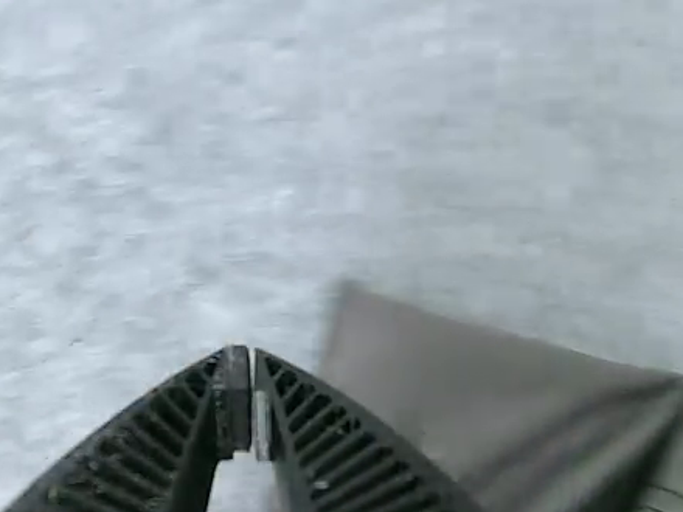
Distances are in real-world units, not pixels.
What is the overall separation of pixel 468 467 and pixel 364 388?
0.131 feet

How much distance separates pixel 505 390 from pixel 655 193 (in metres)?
0.075

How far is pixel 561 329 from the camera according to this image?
226 mm

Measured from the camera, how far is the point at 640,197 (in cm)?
22.4

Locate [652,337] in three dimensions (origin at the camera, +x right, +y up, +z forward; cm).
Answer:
(9.7, -2.5, 23.2)

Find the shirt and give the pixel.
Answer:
(499,408)

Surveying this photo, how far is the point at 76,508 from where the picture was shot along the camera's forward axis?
0.281 feet

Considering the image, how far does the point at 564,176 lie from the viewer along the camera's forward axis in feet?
0.718

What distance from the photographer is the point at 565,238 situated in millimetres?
222

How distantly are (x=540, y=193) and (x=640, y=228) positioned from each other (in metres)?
0.034

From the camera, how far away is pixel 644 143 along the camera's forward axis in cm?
22.2

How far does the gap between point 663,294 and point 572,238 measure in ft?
0.116

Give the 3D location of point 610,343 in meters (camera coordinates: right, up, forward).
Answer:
(0.083, -0.027, 0.229)

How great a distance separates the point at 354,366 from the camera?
21.6cm

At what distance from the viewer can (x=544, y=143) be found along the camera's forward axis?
8.50 inches
